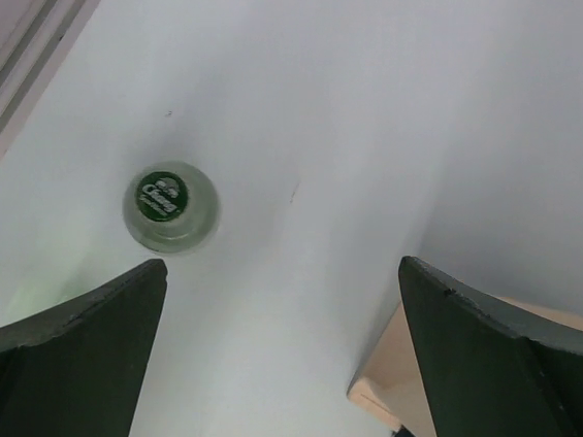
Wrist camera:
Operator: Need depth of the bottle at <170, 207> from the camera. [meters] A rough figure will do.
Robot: About 0.21 meters.
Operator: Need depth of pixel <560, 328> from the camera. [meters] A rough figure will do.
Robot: About 0.08 meters.
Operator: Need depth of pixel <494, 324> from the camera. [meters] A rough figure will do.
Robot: About 0.08 meters.
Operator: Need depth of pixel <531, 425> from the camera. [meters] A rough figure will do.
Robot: About 0.07 meters.
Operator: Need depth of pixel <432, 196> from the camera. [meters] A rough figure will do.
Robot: About 0.42 meters.
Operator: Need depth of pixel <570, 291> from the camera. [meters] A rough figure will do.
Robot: About 0.45 meters.
